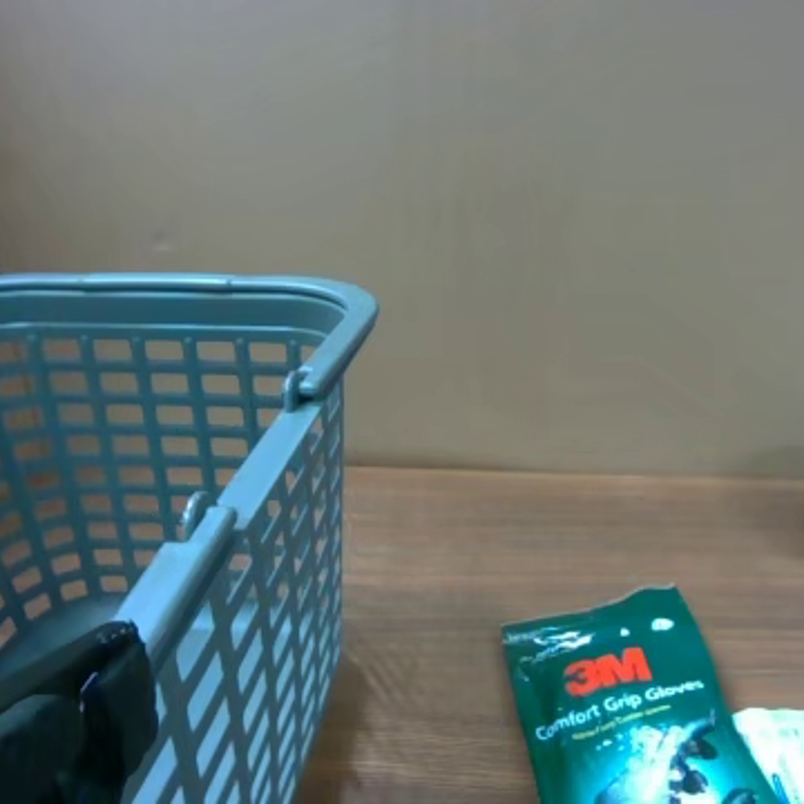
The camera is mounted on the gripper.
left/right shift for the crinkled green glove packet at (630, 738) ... Right 7.8 cm
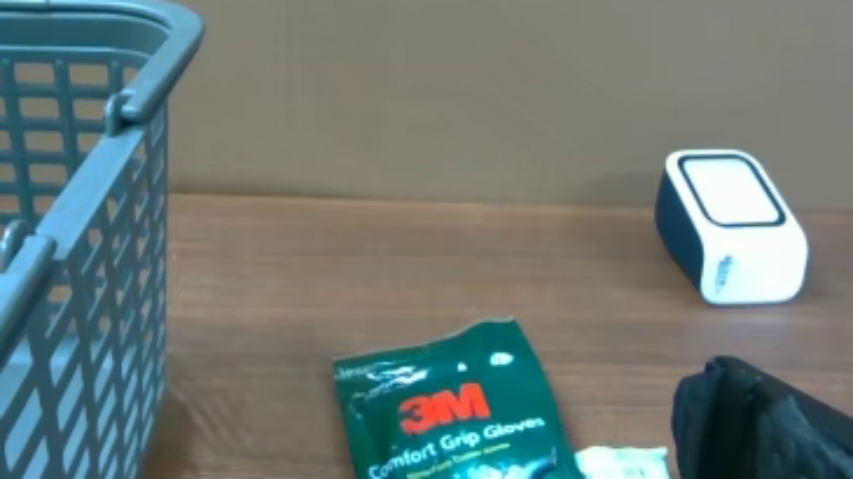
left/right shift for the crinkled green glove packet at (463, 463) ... Right 7.7 cm
